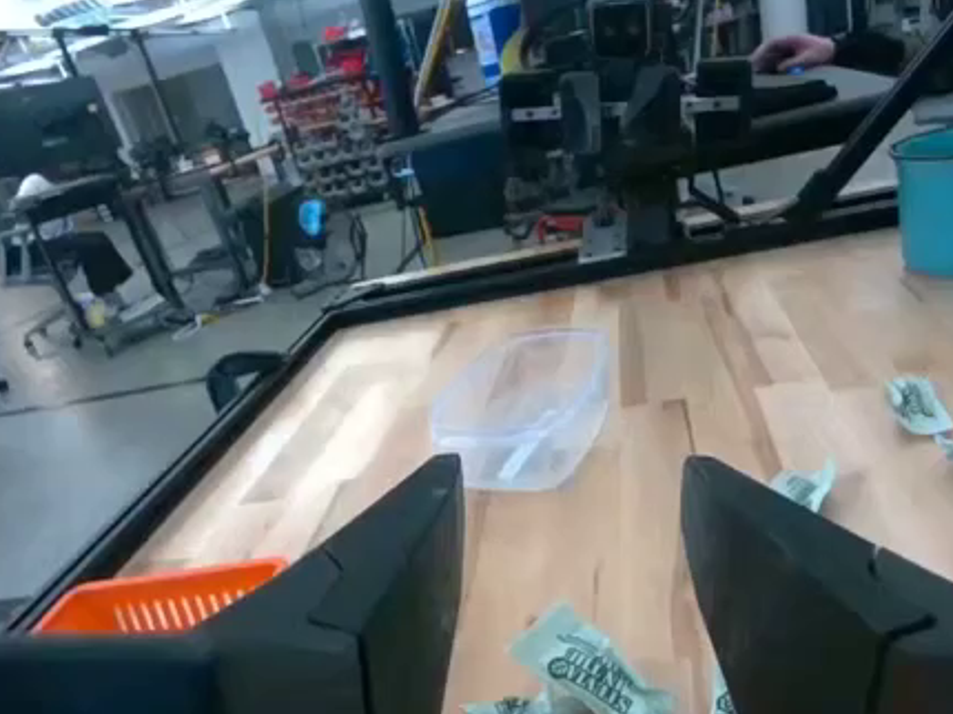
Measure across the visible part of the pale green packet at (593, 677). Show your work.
Physical span ≈ 2.0 cm
Edges: (577, 698), (615, 652)
Span in pixels = √((615 − 577)² + (698 − 652)²) = 60 px
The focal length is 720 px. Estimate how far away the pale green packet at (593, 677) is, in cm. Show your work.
Distance = focal length × physical span / span in pixels = 720 × 2.0 / 60 = 24.0 cm
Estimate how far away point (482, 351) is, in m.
0.476
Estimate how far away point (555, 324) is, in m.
0.484
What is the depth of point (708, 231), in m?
0.579
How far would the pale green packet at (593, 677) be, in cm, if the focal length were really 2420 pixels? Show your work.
Distance = focal length × physical span / span in pixels = 2420 × 2.0 / 60 = 80.7 cm
